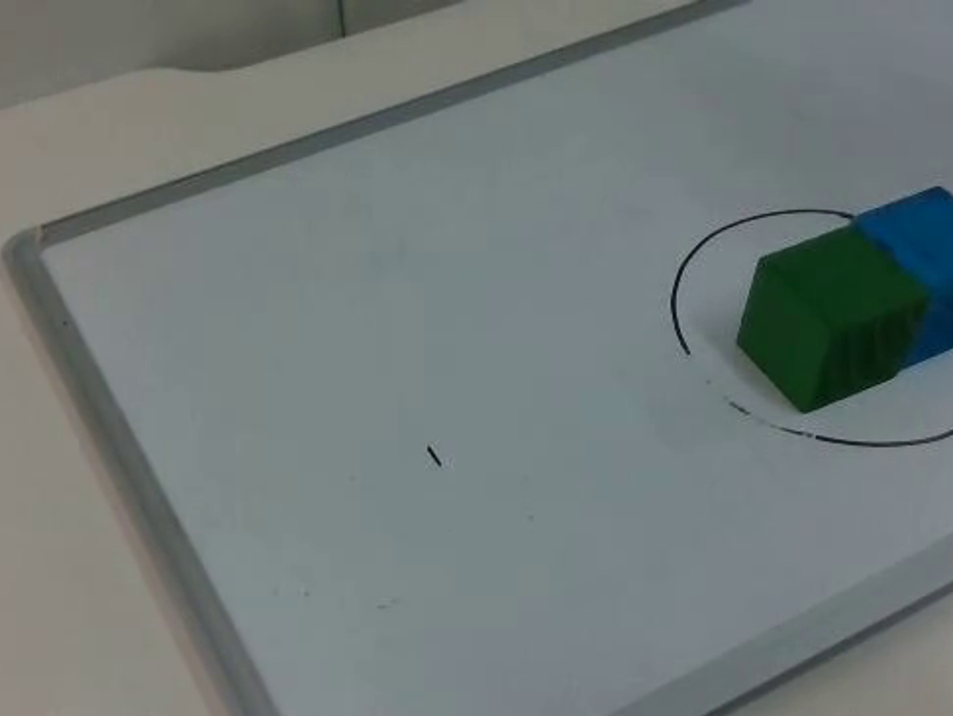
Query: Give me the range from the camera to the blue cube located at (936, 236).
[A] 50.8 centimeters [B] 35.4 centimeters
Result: [A]
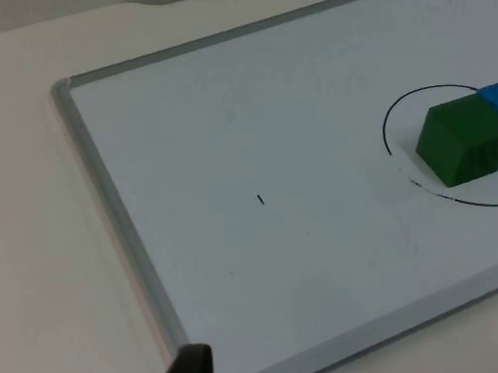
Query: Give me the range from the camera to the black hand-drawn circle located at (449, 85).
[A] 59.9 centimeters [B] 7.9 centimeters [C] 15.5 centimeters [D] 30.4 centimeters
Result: [A]
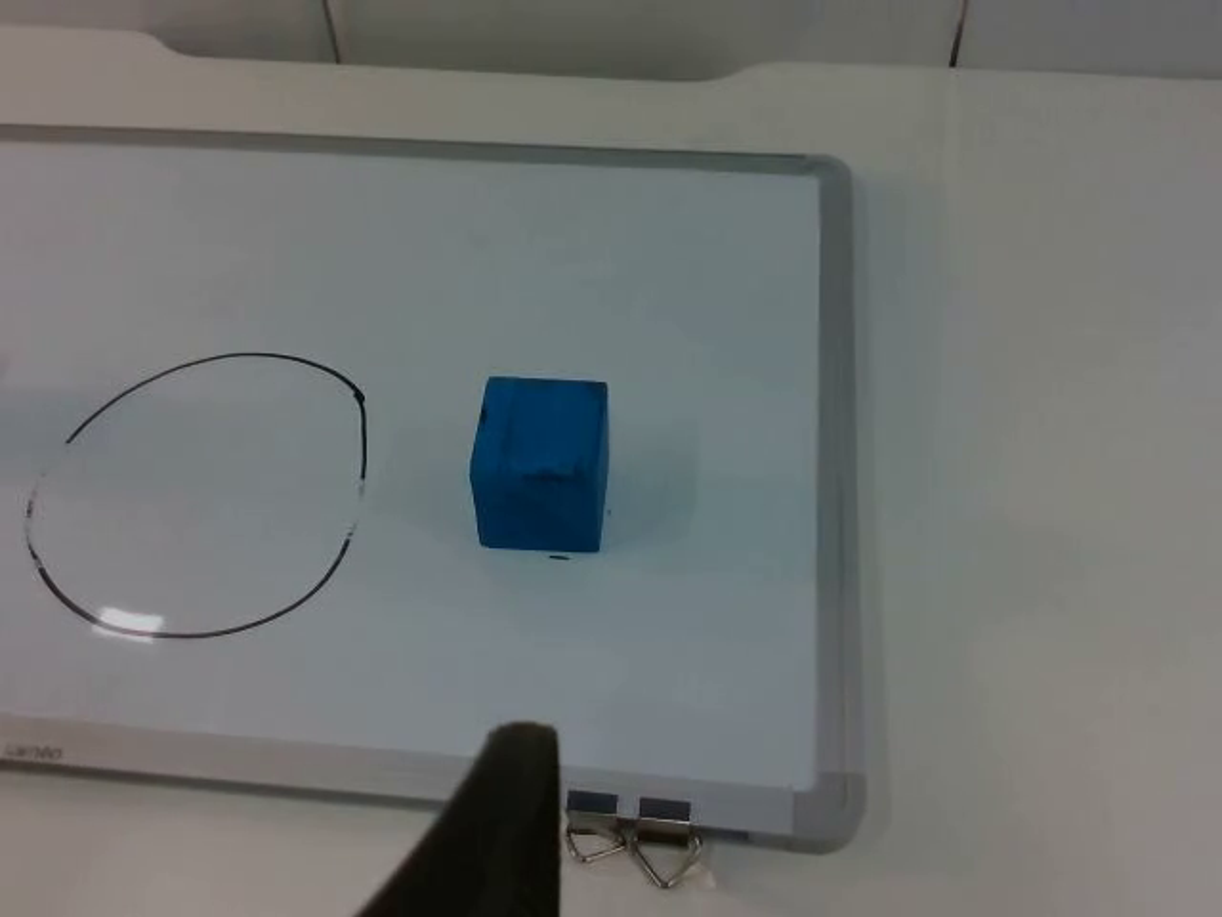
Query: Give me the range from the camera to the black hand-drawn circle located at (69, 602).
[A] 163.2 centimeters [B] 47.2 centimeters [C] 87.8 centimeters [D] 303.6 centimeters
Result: [B]
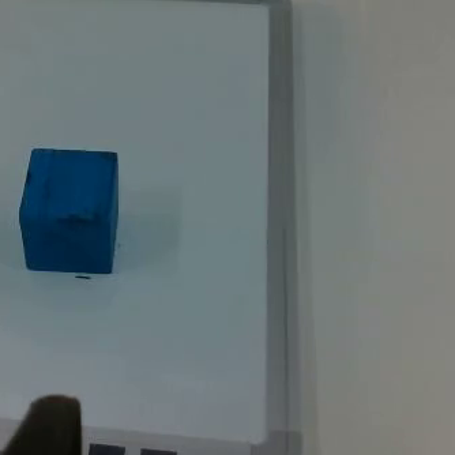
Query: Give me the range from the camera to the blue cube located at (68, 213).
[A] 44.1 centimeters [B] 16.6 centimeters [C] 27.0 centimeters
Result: [A]
